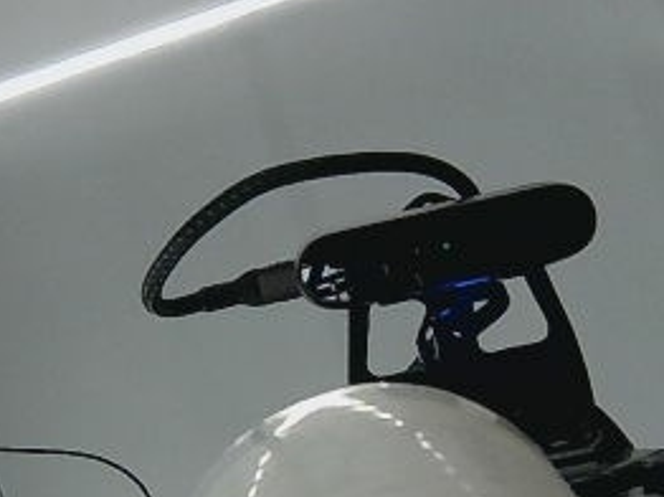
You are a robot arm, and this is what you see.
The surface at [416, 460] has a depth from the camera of 0.15 m.
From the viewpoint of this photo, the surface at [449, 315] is 0.33 m away.
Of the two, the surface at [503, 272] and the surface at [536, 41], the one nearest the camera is the surface at [503, 272].
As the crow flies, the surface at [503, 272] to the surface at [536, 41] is 2.26 m.
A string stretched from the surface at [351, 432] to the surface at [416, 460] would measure 0.02 m.
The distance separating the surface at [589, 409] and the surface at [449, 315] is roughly 0.05 m.
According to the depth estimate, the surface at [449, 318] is 0.33 m from the camera.
